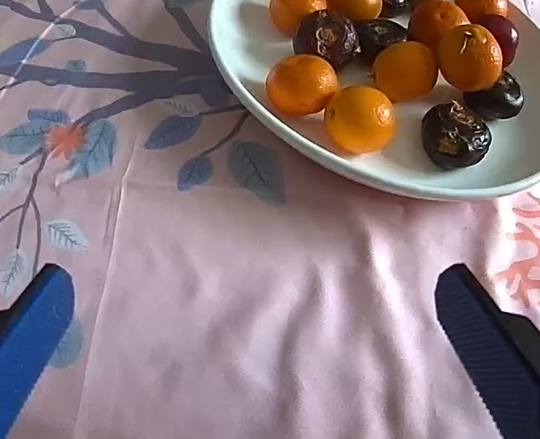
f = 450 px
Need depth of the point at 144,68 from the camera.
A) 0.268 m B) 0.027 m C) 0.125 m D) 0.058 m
A
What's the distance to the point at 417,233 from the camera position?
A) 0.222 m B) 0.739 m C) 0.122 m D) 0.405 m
A
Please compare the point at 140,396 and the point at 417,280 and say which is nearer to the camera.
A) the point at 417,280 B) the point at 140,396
B
